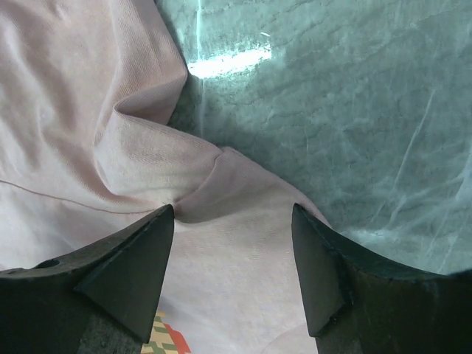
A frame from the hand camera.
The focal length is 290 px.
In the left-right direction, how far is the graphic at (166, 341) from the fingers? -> Left: 6.0 centimeters
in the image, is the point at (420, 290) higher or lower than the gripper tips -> Lower
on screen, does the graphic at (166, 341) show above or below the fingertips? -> Below
